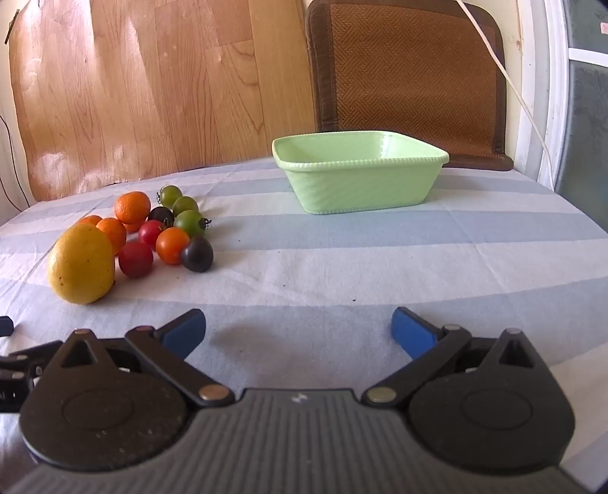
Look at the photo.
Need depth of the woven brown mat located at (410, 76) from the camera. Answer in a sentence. The camera is 39.0 cm from the woven brown mat located at (410, 76).
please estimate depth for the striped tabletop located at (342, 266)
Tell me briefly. Roughly 19.6 cm from the viewpoint.
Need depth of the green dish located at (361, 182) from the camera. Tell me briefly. About 23.7 cm from the camera.
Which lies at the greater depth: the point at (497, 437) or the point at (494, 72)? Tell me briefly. Probably the point at (494, 72).
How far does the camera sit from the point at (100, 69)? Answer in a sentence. The depth is 38.1 cm.
